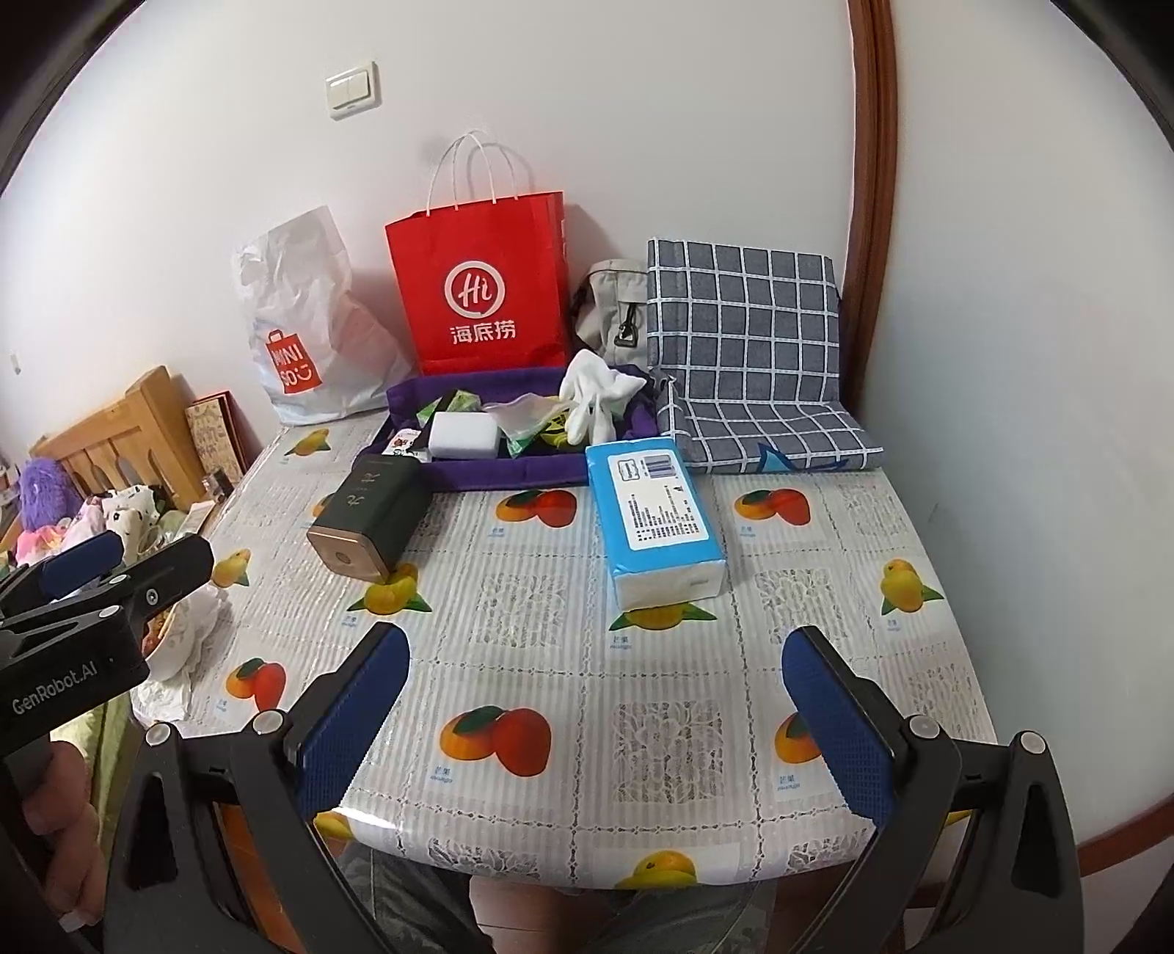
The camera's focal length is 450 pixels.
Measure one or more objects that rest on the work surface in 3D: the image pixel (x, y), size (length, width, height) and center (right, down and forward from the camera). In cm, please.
blue tissue pack: [662, 549]; [15.2, 8.7, 6.1]; [5.3, 4.2, 39.7] cm

